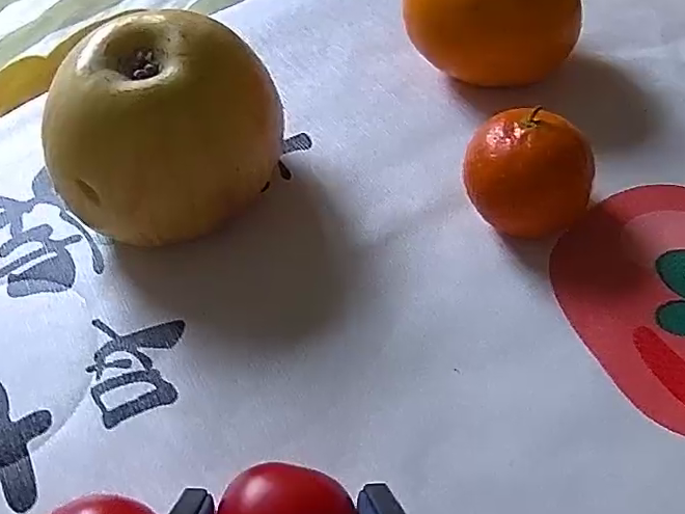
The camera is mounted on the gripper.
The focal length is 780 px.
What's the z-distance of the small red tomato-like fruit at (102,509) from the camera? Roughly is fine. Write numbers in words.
Fifteen centimetres
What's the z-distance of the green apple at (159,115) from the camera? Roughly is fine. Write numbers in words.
Twenty centimetres
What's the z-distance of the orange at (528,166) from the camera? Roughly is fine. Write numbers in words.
Nineteen centimetres
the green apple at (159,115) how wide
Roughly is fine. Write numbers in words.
Seven centimetres
